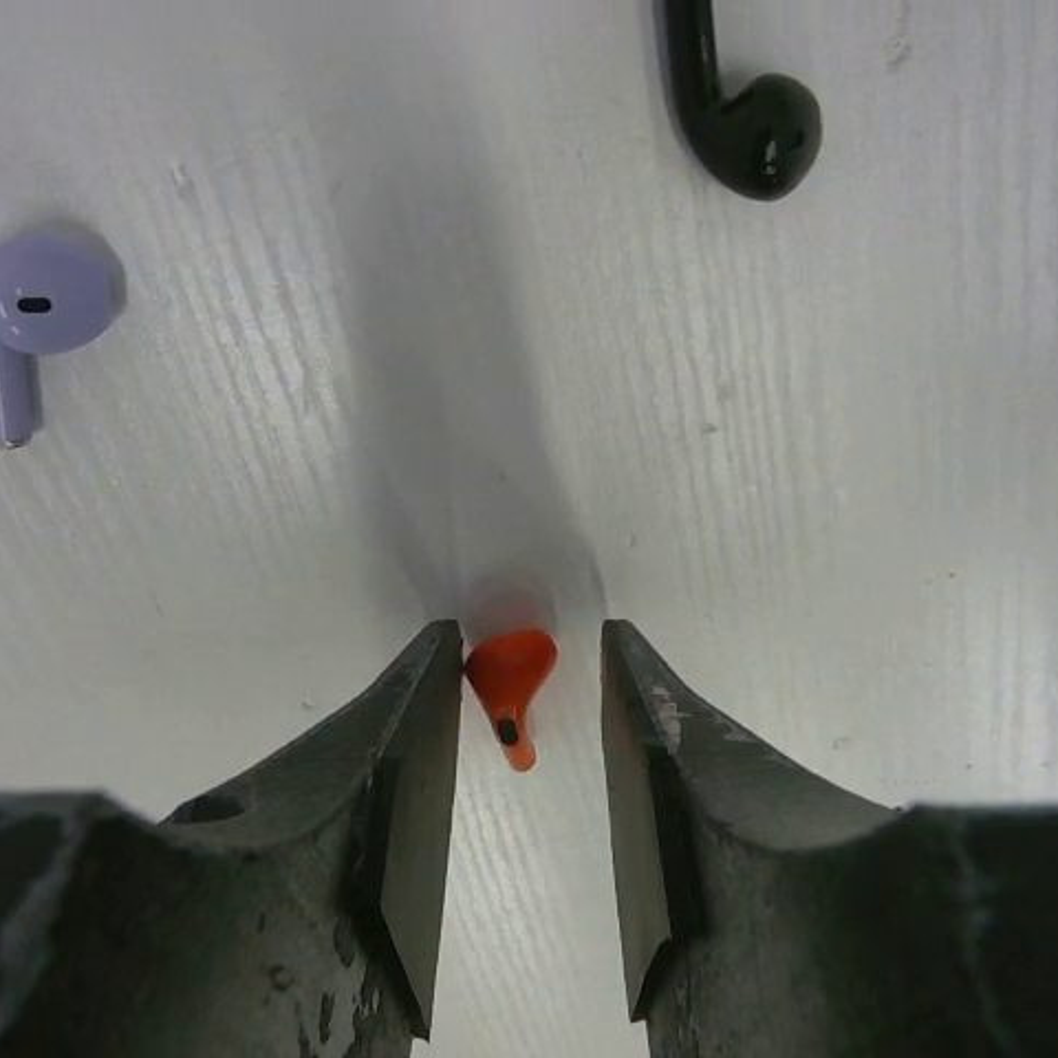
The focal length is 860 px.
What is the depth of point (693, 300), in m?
0.130
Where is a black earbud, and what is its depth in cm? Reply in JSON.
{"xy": [748, 122], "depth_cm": 11.2}
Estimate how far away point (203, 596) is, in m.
0.145
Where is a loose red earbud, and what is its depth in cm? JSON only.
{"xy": [510, 691], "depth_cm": 15.0}
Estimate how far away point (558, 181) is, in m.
0.120
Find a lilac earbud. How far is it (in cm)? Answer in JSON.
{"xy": [34, 320], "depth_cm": 11.2}
